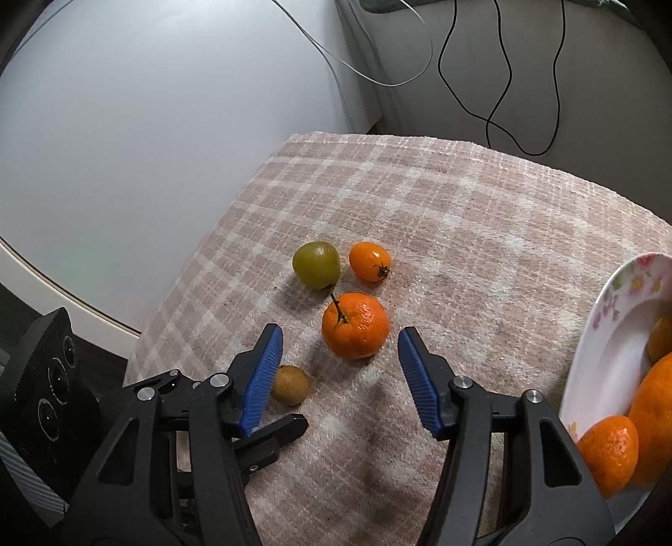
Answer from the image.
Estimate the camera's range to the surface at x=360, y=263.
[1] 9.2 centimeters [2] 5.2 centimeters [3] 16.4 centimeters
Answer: 3
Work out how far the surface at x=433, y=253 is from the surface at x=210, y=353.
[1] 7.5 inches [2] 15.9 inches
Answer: 1
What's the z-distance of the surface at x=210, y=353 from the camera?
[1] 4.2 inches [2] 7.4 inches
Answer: 2
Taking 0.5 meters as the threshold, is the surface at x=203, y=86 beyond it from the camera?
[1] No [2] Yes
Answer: 1
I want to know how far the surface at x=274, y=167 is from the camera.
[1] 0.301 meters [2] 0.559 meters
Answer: 1
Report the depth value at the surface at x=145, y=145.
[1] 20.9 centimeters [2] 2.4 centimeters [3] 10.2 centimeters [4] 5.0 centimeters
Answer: 1
